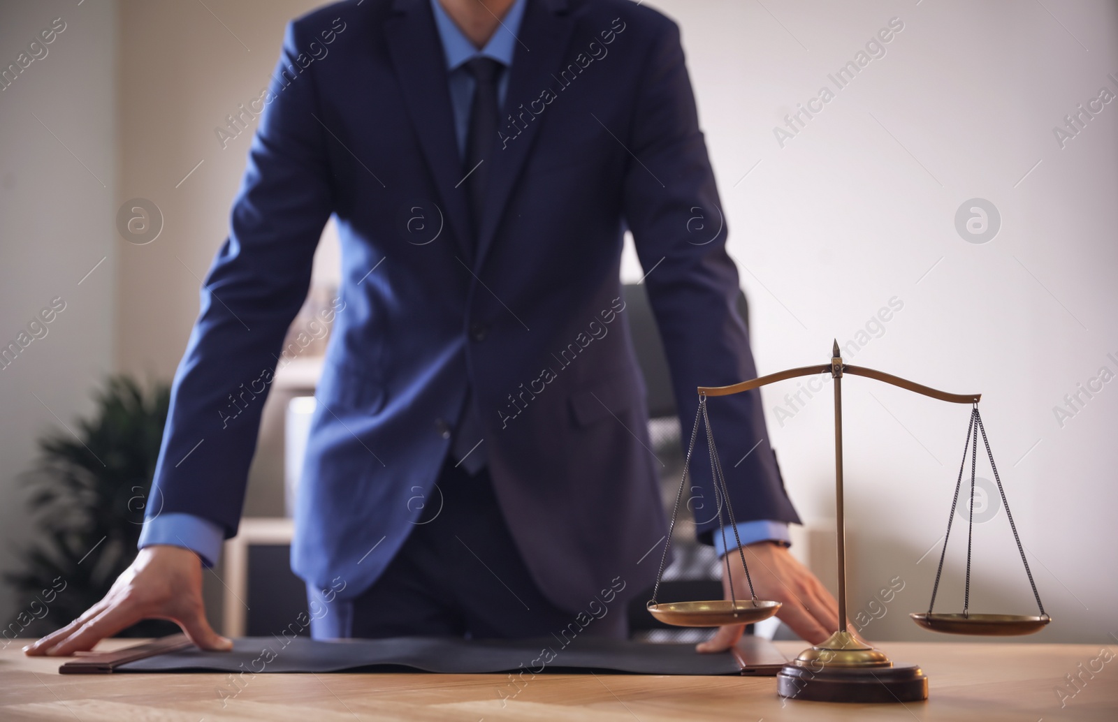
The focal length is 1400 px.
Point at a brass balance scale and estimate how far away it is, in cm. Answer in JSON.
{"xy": [842, 649], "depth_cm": 116.8}
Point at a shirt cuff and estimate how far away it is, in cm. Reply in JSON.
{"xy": [184, 534], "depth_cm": 145.4}
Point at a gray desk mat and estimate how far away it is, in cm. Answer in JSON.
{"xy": [447, 655], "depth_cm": 135.7}
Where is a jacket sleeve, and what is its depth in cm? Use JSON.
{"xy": [696, 288], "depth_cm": 155.9}
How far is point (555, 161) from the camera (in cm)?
164.5
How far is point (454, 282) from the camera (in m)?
1.64
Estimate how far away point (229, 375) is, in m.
1.55
